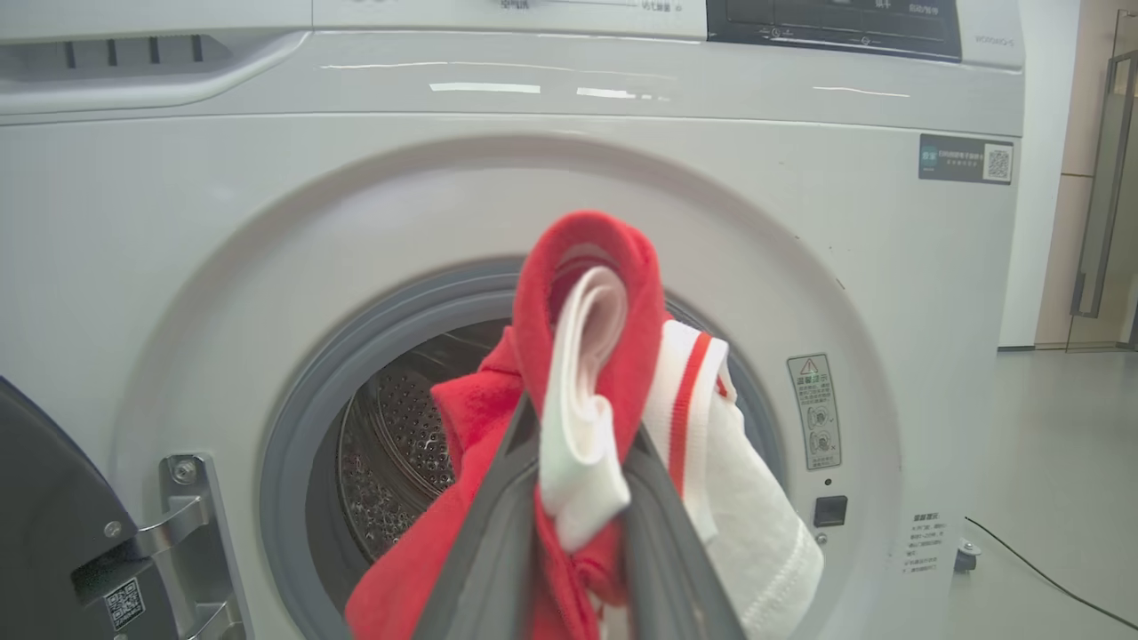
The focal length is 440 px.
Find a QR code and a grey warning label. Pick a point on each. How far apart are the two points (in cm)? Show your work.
QR code: at (965, 161), depth ≈ 21.4 cm
Grey warning label: at (813, 408), depth ≈ 24.7 cm
Gap in the image plane ≈ 14.7 cm
Depth gap = 24.7 - 21.4 = 3.3 cm
Straight-line distance = √(gap in the image plane² + depth gap²) = √(14.7² + 3.3²) = 15.1 cm
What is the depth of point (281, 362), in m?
0.201
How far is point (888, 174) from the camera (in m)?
0.210
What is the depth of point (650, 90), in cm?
18.7
